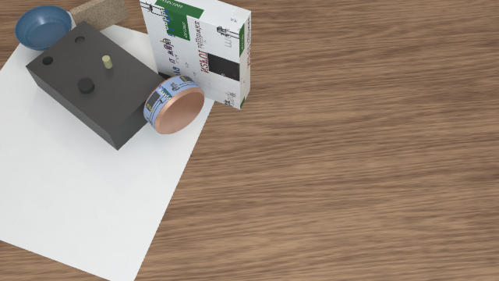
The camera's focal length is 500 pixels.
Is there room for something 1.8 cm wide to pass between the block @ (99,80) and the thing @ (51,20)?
nope

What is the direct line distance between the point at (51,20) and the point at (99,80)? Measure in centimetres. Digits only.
18.4

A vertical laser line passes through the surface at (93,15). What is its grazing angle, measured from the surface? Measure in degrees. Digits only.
0

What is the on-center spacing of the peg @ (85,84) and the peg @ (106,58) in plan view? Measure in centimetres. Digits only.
4.6

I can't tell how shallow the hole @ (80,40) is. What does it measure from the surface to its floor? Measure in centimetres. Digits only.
0.5

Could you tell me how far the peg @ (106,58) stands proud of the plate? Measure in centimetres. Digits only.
1.7

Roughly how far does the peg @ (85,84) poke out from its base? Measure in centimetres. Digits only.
0.9

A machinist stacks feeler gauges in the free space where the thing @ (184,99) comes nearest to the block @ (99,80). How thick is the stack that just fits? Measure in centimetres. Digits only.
0.8

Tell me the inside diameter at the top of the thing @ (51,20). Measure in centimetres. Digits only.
8.4

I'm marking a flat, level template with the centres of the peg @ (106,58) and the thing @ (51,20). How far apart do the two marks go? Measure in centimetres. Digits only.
14.7

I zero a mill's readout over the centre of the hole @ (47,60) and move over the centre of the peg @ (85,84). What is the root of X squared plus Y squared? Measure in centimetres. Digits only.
7.9

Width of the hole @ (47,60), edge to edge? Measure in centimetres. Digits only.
1.6

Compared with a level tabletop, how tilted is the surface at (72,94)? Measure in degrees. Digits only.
0

